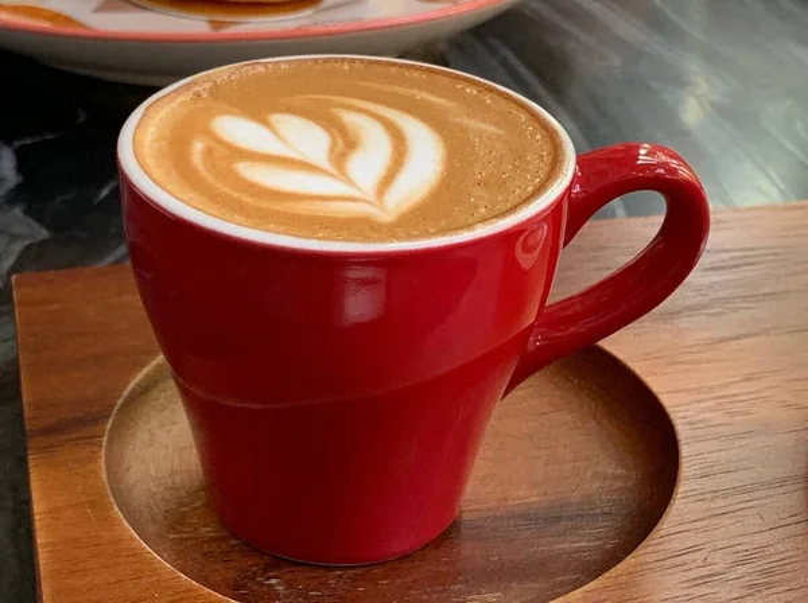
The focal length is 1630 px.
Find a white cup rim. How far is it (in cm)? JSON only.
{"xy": [323, 244], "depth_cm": 29.0}
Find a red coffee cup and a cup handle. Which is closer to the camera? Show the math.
Red coffee cup: at (377, 345), depth ≈ 30.0 cm
Cup handle: at (633, 275), depth ≈ 35.0 cm
Comparison: 30.0 < 35.0
Closer: red coffee cup
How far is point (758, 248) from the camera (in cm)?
42.6
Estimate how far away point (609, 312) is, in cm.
34.9
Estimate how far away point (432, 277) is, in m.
0.30
